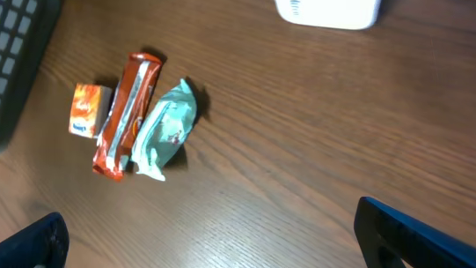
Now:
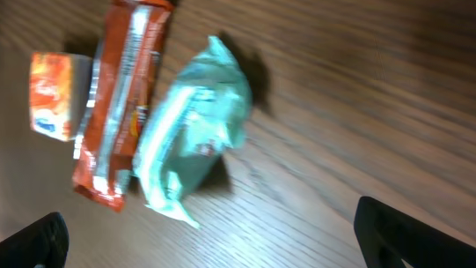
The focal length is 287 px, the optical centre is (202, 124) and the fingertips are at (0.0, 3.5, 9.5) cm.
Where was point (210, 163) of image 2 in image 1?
[176, 148]
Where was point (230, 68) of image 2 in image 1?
[188, 94]
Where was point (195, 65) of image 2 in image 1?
[171, 93]
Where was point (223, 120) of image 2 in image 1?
[181, 119]
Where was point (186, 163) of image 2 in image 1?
[162, 146]
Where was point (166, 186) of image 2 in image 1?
[149, 157]
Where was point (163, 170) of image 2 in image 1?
[148, 146]
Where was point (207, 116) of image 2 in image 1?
[173, 117]
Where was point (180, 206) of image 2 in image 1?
[156, 167]
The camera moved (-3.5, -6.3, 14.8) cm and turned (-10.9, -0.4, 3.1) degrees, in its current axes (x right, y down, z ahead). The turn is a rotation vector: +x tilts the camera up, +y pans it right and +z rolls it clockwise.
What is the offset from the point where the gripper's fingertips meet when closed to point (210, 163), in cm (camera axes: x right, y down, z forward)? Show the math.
Same point in image 1: (176, 148)
Lens distortion: small
Without the rotation = (176, 148) rotated by (10.9, 0.4, -3.1) degrees = (178, 95)
Shift in y = 95 - 163 = -68 px
Pixels from centre = 95 - 124 = -29 px
Depth = (focal length * move down - pixels from centre * move ahead) / shift = (287 * (-6.3) - (-29) * 14.8) / (-68) = (-1808.1 - (-429.2)) / (-68) = -1378.9 / (-68) = 20.3 cm
Right of the camera = (x - centre x) * depth / focal length = (210 - 202) * 20.3 / 287 = 0.6 cm
Down from the camera = (y - centre y) * depth / focal length = (163 - 124) * 20.3 / 287 = 2.8 cm
From the fingertips = (right, down, depth) - fingertips = (0.6, 2.8, 20.3) - (0.0, 3.5, 9.5) = (0.6, -0.7, 10.8) cm
Would the fingertips close on that exact spot? no
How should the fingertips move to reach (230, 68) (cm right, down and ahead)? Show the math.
Same point in image 1: (188, 94)
Lens distortion: small
Without the rotation = (188, 94) rotated by (10.9, 0.4, -3.1) degrees = (186, 38)
Shift in x = 186 - 230 = -44 px
Pixels from centre = 186 - 202 = -16 px
Depth = (focal length * move right - pixels from centre * move ahead) / shift = (287 * (-3.5) - (-16) * 14.8) / (-44) = (-1004.5 - (-236.8)) / (-44) = -767.7 / (-44) = 17.4 cm
Right of the camera = (x - centre x) * depth / focal length = (230 - 202) * 17.4 / 287 = 1.7 cm
Down from the camera = (y - centre y) * depth / focal length = (68 - 124) * 17.4 / 287 = -3.4 cm
From the fingertips = (right, down, depth) - fingertips = (1.7, -3.4, 17.4) - (0.0, 3.5, 9.5) = (1.7, -6.9, 7.9) cm
Would the fingertips close on that exact spot? no
